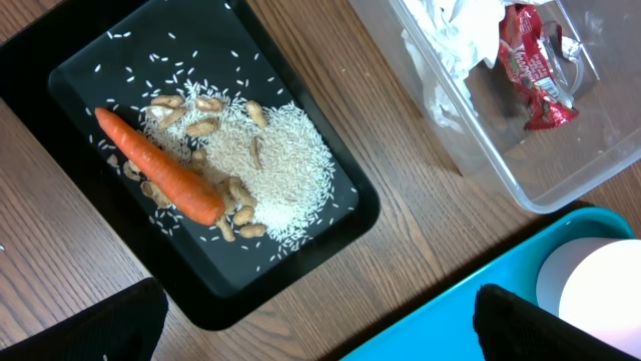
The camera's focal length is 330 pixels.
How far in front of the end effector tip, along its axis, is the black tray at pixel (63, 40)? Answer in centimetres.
20.9 cm

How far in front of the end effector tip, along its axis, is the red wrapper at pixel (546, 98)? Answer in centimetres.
17.6 cm

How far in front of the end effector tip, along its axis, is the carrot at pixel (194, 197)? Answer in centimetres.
15.9 cm

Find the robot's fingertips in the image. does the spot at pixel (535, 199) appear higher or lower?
higher

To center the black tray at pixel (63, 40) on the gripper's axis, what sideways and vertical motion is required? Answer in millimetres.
left: 207 mm / up: 60 mm

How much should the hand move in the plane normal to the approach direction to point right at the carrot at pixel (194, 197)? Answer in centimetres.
left: 10.2 cm / down: 5.4 cm

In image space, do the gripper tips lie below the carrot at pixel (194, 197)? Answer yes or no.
yes

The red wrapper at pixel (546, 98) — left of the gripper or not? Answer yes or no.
no

